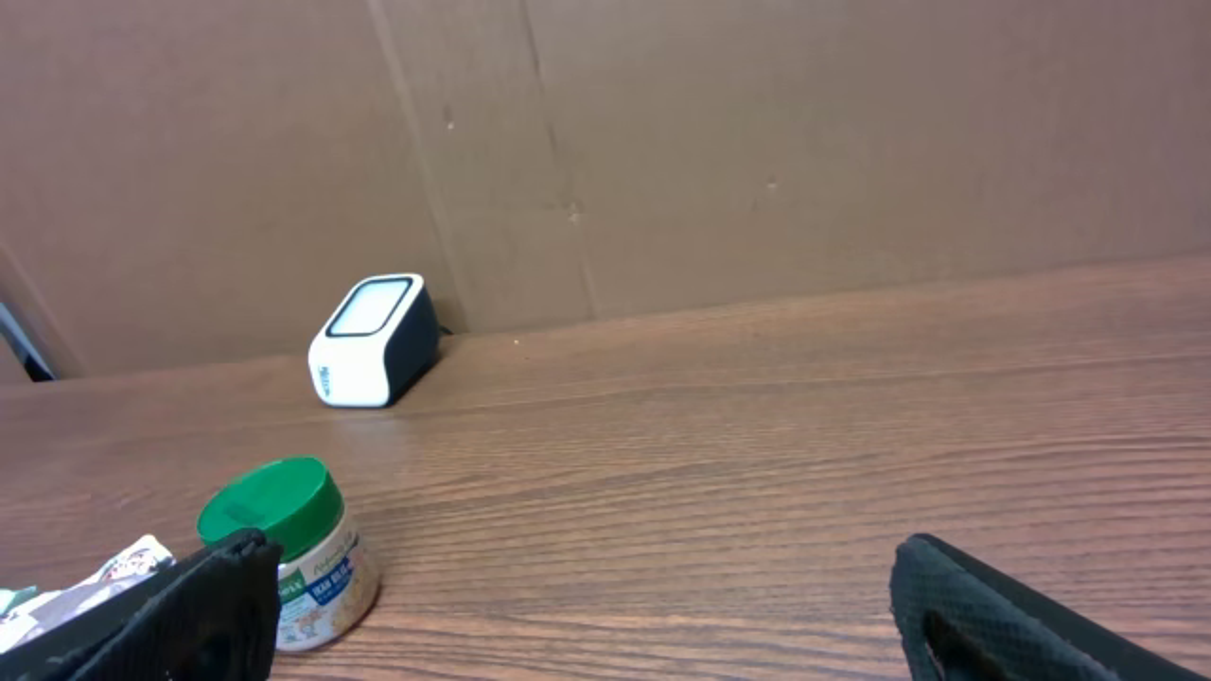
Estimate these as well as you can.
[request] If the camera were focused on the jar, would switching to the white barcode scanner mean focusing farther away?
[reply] yes
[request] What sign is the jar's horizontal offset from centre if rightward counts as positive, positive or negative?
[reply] negative
